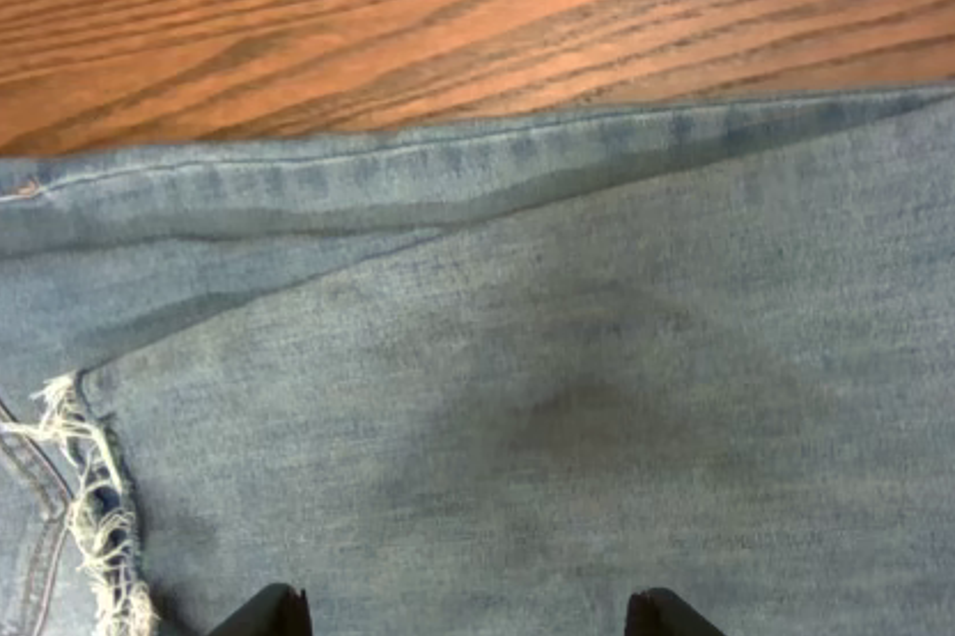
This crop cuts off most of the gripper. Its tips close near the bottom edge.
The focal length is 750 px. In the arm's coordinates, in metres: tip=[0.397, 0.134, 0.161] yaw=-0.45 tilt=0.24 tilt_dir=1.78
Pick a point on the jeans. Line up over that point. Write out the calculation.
Jeans: pixel (483, 375)
Spot straight below the gripper: (536, 353)
Gap right in the picture ≈ -0.018 m
Gap up in the picture ≈ -0.007 m
Picture right, in the arm's axes = (cos(yaw), sin(yaw)) = (cos(-0.45), sin(-0.45)) = (0.900, -0.435)
Picture up, in the arm's axes = (-sin(yaw), cos(yaw)) = (0.435, 0.900)
Move = gap right * picture right + gap up * picture up = -0.018 * (0.900, -0.435) + (-0.007) * (0.435, 0.900) = (-0.019, 0.002) m
New position = tip + move = (0.397, 0.134) + (-0.019, 0.002) = (0.378, 0.136) m
Length of the move = sqrt((-0.019)^2 + 0.002^2) = 0.019 m
Lined up before moving (within 0.02 m)? 0.019 < 0.02, so yes
